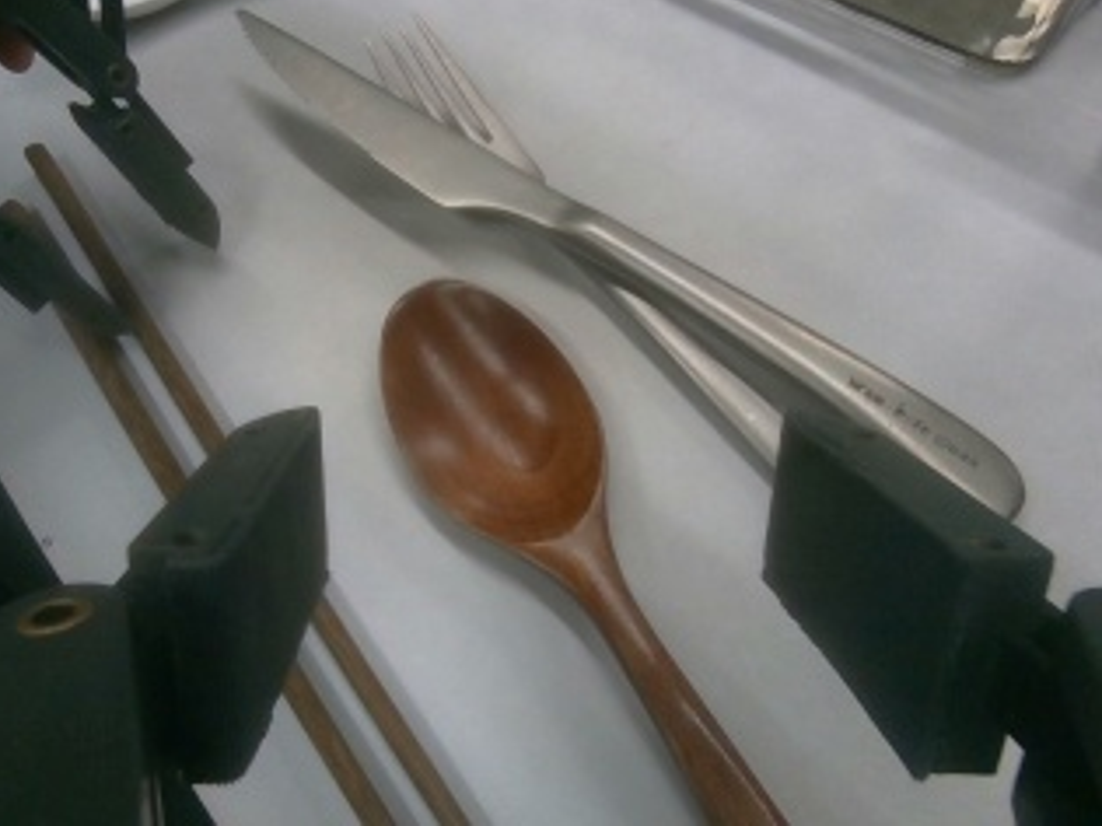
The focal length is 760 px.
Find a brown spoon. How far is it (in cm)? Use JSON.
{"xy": [491, 414], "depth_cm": 16.1}
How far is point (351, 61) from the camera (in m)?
0.240
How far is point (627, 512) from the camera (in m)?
0.163
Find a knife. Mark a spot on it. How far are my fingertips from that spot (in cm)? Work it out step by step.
Where the fingertips would meet: at (538, 451), depth ≈ 11.2 cm
Knife: at (809, 379), depth ≈ 16.1 cm
Ahead = object depth − fingertip depth = 16.1 − 11.2 = 4.9 cm
Right of the fingertips ≈ 6.2 cm
Down from the fingertips ≈ -1.2 cm
Straight-line distance = √(ahead² + right² + down²) = √(4.9² + 6.2² + (-1.2)²) = 8.0 cm
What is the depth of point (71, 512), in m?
0.185
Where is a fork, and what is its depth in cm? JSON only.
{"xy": [421, 71], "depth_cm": 23.2}
